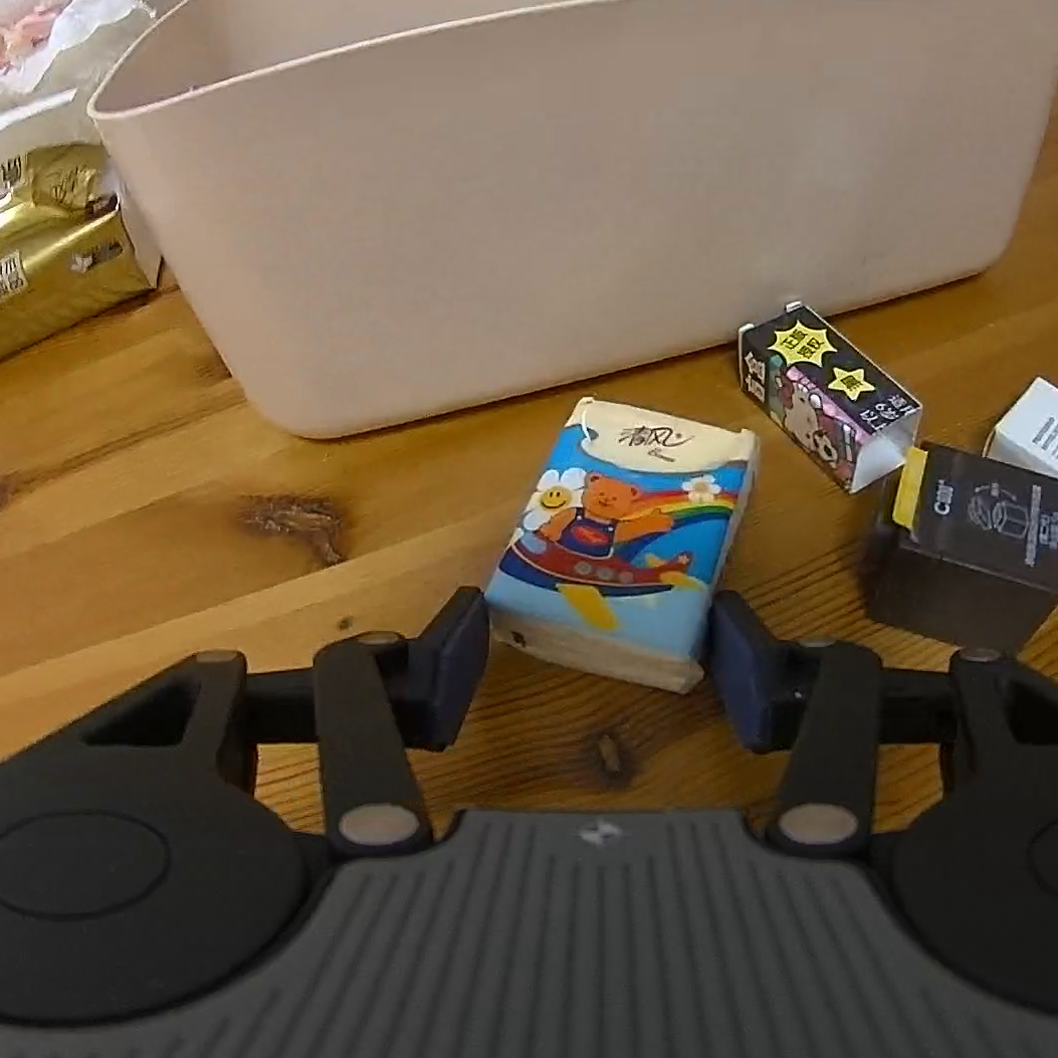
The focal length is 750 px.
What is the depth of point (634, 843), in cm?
5.8
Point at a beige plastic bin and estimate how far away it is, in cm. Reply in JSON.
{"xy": [580, 174], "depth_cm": 16.4}
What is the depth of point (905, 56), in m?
0.160
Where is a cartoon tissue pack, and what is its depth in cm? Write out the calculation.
Pixel: (625, 536)
Edges: (521, 511), (723, 566)
Apparent span = √((723 − 521)² + (566 − 511)²) = 209 px
Physical span ≈ 4.5 cm
Depth = focal length × physical span ÷ apparent span = 750 × 4.5 ÷ 209 = 16.1 cm
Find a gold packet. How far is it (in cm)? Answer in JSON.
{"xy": [12, 264], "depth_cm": 25.4}
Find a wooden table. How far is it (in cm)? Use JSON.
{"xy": [97, 495], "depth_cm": 21.5}
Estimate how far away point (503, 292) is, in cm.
18.6
